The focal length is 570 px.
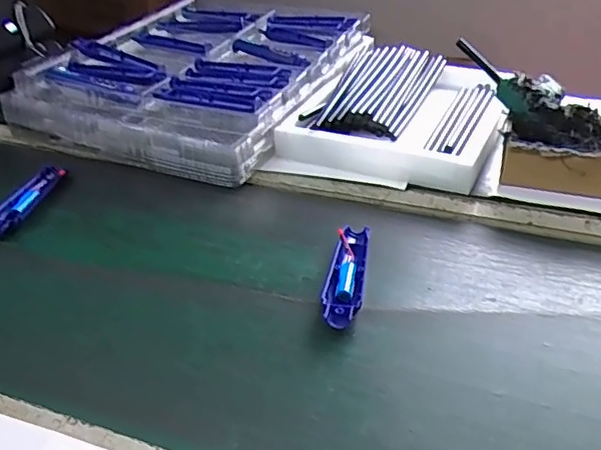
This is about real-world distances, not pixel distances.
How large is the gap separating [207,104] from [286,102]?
122 millimetres

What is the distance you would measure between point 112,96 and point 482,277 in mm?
628

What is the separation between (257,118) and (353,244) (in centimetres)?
27.2

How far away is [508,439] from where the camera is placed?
43.8cm

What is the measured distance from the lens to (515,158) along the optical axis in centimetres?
72.4

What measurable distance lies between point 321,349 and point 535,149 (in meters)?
0.39

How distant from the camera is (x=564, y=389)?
0.47 m

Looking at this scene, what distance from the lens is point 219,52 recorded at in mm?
1090

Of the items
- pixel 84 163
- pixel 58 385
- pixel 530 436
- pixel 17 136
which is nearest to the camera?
pixel 530 436

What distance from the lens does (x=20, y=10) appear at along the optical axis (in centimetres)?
118.3

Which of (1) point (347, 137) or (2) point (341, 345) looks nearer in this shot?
(2) point (341, 345)

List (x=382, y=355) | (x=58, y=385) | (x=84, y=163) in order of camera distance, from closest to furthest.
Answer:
(x=382, y=355) < (x=84, y=163) < (x=58, y=385)

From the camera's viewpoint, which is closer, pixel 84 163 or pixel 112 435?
pixel 112 435

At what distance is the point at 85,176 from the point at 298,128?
323mm

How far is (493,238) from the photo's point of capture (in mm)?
674

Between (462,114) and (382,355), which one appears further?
(462,114)

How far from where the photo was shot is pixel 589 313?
0.56 metres

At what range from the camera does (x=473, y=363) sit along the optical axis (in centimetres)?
50.2

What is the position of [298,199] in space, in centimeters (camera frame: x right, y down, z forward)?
(-0.2, -3.5, 77.1)

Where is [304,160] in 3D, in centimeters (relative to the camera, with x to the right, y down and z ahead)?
(0.5, -9.3, 81.9)

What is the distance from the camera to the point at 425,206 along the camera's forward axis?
731mm

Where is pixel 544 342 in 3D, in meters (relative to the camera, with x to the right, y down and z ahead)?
(0.227, 0.109, 0.521)

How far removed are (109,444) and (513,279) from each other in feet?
1.40
